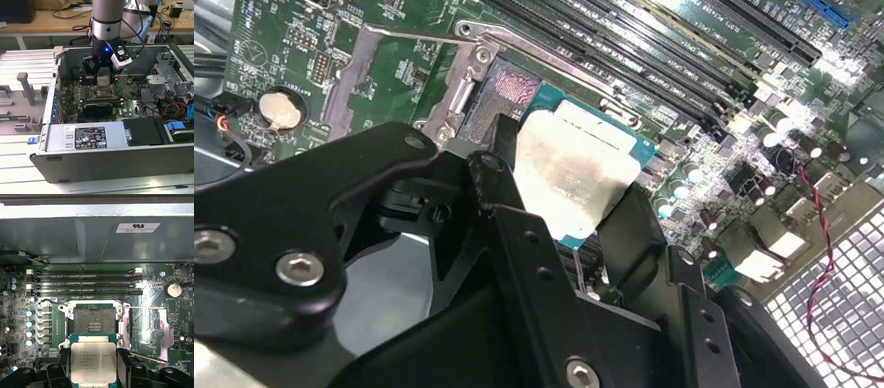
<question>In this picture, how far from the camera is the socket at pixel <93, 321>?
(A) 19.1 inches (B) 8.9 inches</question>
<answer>B</answer>
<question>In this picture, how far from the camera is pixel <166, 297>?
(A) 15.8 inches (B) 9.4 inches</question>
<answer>B</answer>
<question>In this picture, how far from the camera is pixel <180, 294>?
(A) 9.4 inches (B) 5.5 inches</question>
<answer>A</answer>
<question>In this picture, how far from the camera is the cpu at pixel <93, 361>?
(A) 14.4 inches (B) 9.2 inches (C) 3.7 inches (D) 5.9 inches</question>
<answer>D</answer>
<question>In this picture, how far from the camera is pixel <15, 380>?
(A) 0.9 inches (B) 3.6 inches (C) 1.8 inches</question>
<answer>B</answer>
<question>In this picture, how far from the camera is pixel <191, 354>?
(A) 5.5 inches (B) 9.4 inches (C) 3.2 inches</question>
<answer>B</answer>
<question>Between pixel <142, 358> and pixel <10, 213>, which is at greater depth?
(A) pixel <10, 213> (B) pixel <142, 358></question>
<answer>B</answer>
